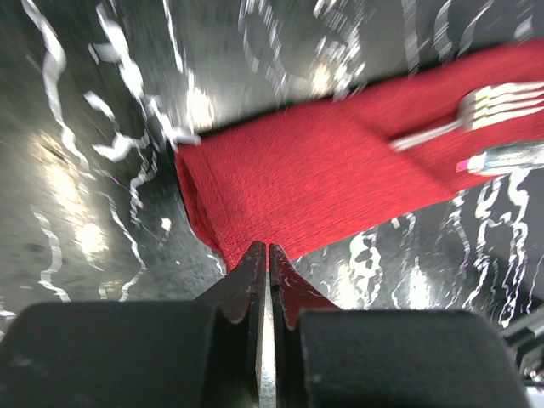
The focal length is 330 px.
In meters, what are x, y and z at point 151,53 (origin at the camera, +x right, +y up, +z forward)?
(-0.056, 0.072, 0.153)

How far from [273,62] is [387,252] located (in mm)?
168

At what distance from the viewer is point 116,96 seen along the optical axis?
0.154 meters

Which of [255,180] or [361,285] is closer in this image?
[255,180]

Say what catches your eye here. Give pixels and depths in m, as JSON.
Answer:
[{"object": "case", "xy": [340, 161], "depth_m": 0.180}]

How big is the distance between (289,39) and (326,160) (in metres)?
0.067

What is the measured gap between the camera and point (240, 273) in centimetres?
10.3

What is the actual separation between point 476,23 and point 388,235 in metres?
0.155

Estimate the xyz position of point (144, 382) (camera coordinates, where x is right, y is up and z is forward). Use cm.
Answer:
(-1.2, -1.6, 3.0)

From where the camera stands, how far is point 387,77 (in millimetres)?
205

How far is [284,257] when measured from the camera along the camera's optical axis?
0.121 meters

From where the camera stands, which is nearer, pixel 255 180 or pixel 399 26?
pixel 255 180

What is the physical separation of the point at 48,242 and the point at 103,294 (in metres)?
0.041

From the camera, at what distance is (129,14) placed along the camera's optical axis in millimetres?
144

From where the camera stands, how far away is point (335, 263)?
244 millimetres

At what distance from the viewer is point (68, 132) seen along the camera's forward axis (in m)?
0.151

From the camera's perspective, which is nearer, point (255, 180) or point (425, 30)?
point (255, 180)

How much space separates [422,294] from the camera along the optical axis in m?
0.299
